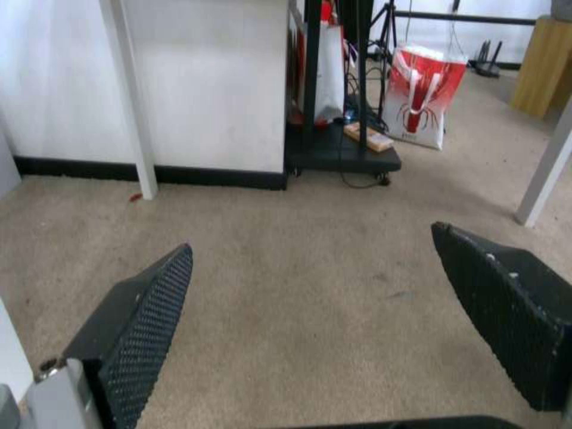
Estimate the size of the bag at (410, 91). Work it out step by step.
Physical size: about 25.0 cm
Edge pixels: (388, 86), (449, 102)
Apparent size = sqrt((449 - 388)^2 + (102 - 86)^2) = 63 px
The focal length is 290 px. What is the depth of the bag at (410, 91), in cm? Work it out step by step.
Distance = focal length * physical size / apparent size = 290 * 25.0 / 63 = 115.1 cm
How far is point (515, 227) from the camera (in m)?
0.892
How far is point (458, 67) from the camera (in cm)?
114.1
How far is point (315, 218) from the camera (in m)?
0.861
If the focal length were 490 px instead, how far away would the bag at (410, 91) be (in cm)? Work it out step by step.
Distance = focal length * physical size / apparent size = 490 * 25.0 / 63 = 194.4 cm
